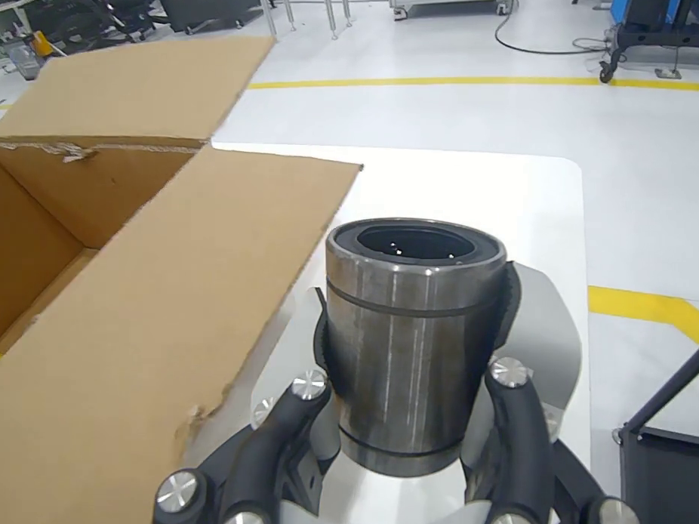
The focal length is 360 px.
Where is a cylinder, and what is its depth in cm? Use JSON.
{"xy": [413, 291], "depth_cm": 8.2}
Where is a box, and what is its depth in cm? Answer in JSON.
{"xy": [124, 257], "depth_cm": 18.3}
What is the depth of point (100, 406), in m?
0.134
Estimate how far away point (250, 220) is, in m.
0.185
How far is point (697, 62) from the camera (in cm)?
184.5
